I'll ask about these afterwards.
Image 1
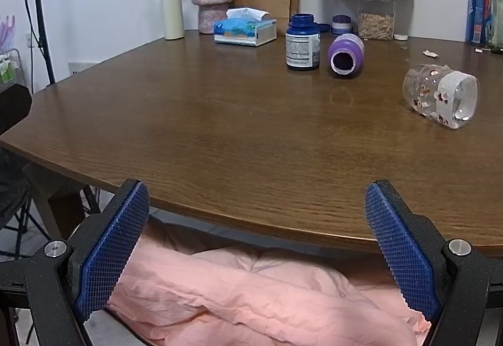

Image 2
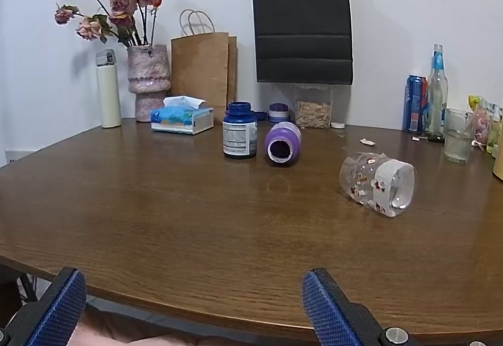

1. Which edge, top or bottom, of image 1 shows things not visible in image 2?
Bottom.
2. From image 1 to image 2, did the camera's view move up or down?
Up.
